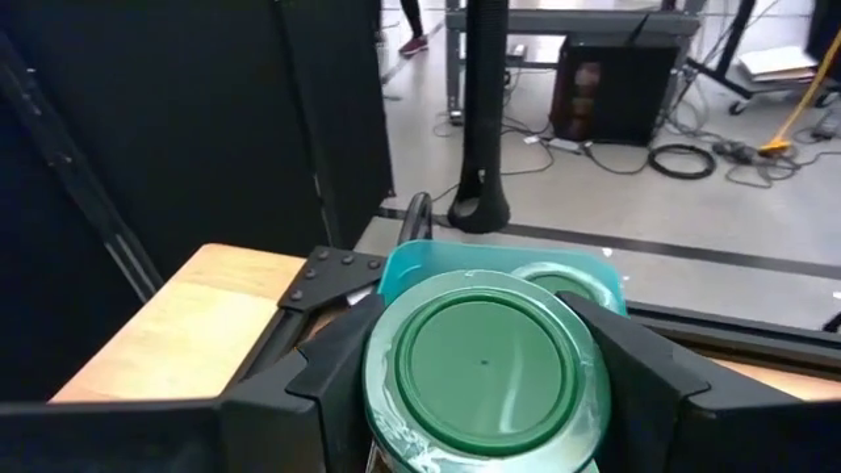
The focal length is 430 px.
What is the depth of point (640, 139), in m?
2.131
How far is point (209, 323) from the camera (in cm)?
29.7
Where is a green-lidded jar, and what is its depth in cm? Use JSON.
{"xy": [489, 386], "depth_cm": 7.2}
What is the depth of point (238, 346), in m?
0.282
